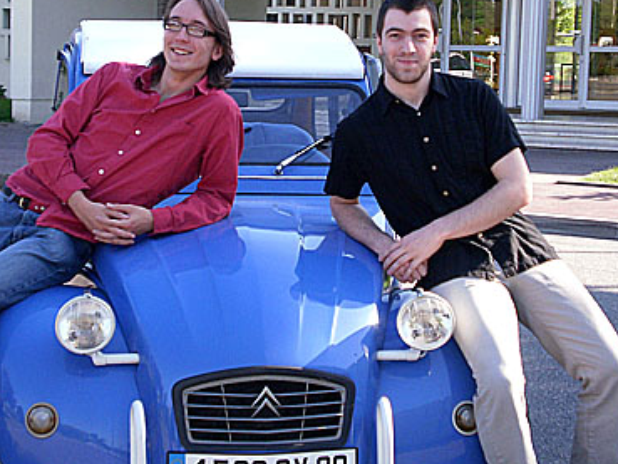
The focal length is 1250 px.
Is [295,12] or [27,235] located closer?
[27,235]

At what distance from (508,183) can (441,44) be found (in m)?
21.9

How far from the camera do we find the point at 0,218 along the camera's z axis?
193 inches

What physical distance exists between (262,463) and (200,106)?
1614mm

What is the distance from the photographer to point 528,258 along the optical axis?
4301 millimetres

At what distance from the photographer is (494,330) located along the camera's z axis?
393 centimetres

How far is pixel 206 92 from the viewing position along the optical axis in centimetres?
474

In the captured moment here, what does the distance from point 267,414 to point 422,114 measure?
134 cm

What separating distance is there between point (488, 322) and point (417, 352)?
0.82 ft

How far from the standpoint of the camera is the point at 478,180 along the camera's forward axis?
4.42 meters

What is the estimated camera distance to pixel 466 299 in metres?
4.04

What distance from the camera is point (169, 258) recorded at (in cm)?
425

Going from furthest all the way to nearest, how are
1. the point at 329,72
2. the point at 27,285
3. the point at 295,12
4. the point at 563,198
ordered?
the point at 295,12
the point at 563,198
the point at 329,72
the point at 27,285

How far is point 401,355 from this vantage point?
12.7 ft

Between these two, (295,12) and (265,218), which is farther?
(295,12)

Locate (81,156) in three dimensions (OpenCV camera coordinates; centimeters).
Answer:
(-87, -29, 472)

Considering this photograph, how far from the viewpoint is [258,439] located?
3.63 meters

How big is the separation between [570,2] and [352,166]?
2086cm

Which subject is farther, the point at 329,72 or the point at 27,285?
the point at 329,72

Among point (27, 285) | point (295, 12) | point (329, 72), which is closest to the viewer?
point (27, 285)

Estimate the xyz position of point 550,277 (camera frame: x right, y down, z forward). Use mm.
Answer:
(813, 152, 4234)

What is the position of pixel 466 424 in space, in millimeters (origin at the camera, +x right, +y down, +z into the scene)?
(477, 584, 3826)

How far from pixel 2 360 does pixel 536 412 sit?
8.86ft
